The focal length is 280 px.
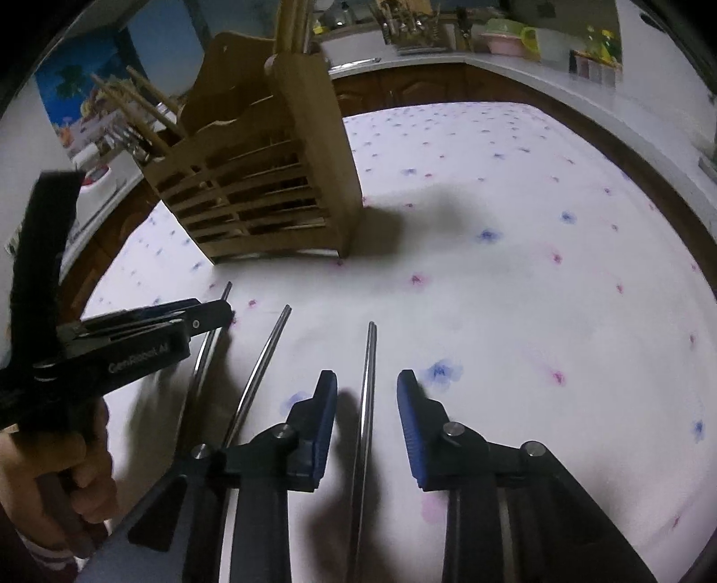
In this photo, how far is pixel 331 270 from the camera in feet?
0.605

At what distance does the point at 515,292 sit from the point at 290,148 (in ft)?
0.480

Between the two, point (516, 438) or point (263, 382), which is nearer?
point (516, 438)

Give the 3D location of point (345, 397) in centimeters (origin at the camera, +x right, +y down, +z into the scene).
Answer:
(-0.9, 4.4, 13.1)

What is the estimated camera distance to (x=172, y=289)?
0.749 ft

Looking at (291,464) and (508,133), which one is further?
(508,133)

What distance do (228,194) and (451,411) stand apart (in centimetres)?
18.6

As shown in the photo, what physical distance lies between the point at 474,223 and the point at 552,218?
0.212 feet

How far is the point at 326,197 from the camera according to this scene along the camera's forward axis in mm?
155

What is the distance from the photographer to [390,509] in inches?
3.71

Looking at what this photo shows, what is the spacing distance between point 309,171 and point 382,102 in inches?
44.10

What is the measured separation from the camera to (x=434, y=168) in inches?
9.24

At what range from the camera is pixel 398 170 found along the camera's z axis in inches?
9.67

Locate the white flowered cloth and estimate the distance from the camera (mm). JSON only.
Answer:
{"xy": [515, 292], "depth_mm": 139}

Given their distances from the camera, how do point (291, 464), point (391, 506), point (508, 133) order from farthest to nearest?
point (508, 133), point (391, 506), point (291, 464)

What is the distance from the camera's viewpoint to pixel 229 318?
0.179 m

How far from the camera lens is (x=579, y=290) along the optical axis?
0.127 metres

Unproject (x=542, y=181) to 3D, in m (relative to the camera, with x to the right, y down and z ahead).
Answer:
(0.159, -0.113, 0.191)

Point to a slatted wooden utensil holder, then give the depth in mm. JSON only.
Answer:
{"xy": [268, 179], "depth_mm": 146}
